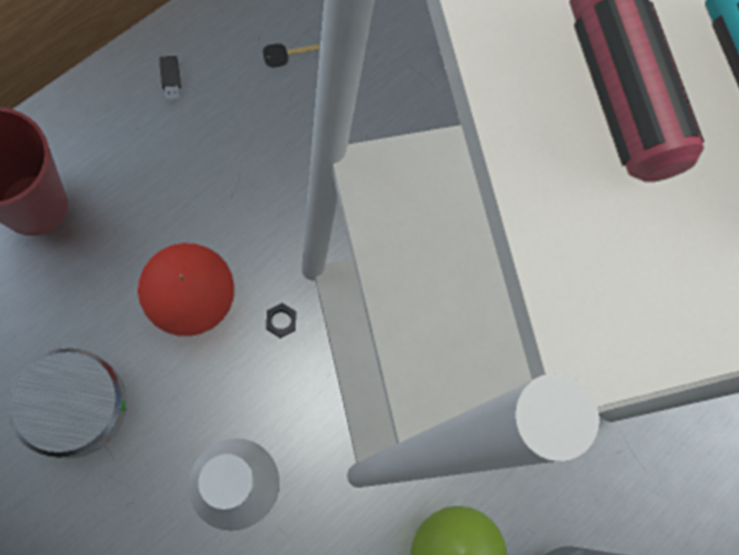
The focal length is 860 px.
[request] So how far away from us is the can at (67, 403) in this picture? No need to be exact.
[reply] Around 689 millimeters
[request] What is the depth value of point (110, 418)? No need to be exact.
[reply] Around 689 millimeters
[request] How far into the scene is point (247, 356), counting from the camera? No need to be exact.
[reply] Around 746 millimeters
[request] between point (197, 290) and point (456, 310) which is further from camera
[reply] Point (197, 290)
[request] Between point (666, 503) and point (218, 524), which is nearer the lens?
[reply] Point (218, 524)
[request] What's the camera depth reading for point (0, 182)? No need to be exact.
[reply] Around 742 millimeters
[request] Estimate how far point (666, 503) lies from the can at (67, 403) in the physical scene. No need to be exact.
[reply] Around 511 millimeters
